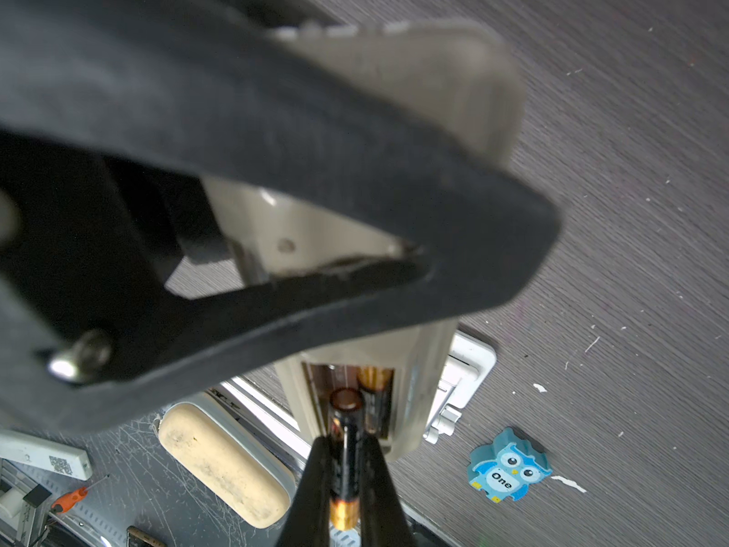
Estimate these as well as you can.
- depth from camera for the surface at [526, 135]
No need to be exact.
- 23 centimeters
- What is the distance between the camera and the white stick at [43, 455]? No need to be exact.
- 46 centimeters
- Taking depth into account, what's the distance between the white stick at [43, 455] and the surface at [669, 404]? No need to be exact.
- 82 centimeters
